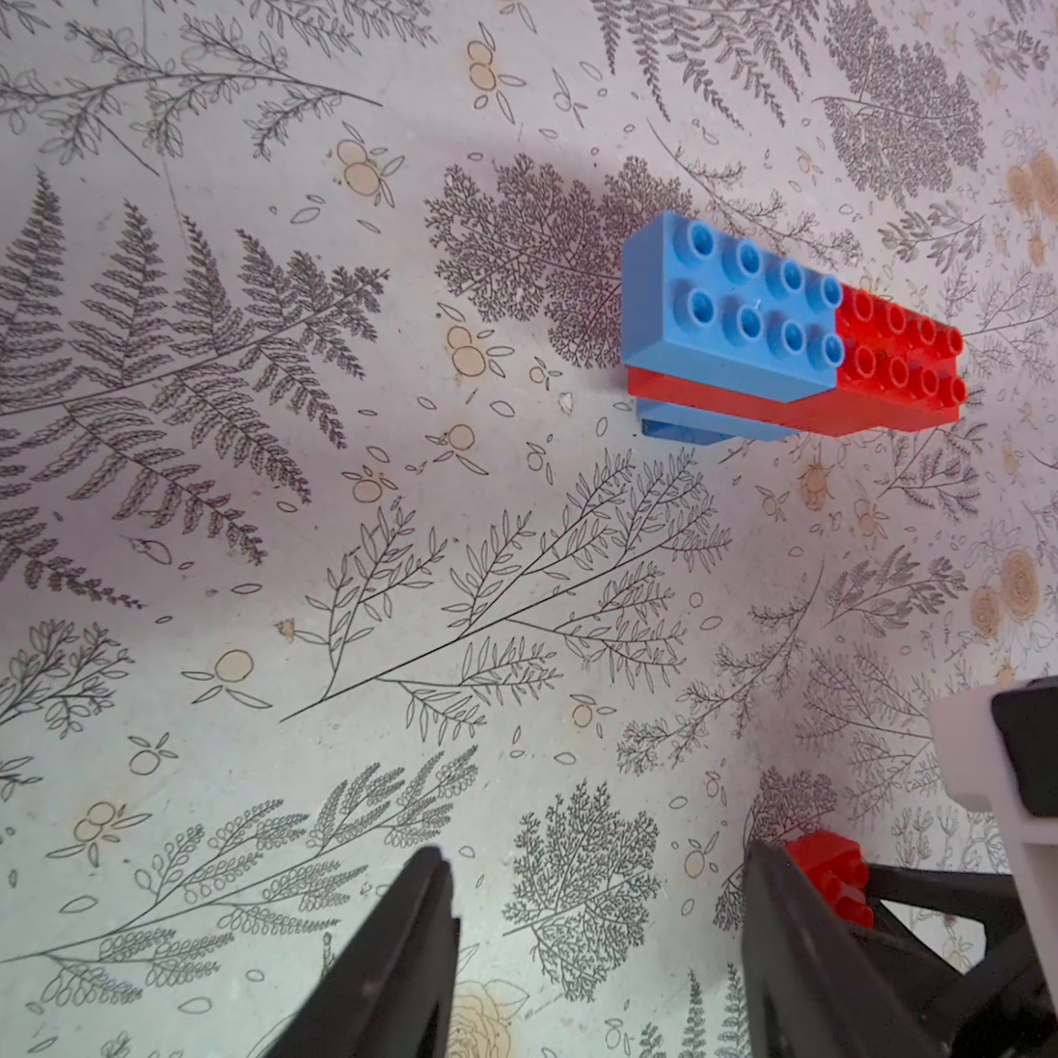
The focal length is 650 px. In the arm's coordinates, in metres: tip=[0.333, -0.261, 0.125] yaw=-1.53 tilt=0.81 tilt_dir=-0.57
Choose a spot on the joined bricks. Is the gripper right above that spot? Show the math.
Joined bricks: at (789, 331)
Going straight down, the gripper lands at: (407, 743)
Gap right in the picture ≈ 0.078 m
Gap up in the picture ≈ 0.108 m
Picture right, in the arm's axes = (cos(yaw), sin(yaw)) = (cos(-1.53), sin(-1.53)) = (0.041, -0.999)
Picture up, in the arm's axes = (-sin(yaw), cos(yaw)) = (0.999, 0.041)
Move = gap right · picture right + gap up · picture up = 0.078 · (0.041, -0.999) + 0.108 · (0.999, 0.041) = (0.111, -0.073) m
Goal = tip + move = (0.333, -0.261) + (0.111, -0.073) = (0.444, -0.334) m
Distance to move = √(0.111² + (-0.073)²) = 0.133 m
Lined up (within 0.02 m)? 0.133 ≥ 0.02, so no
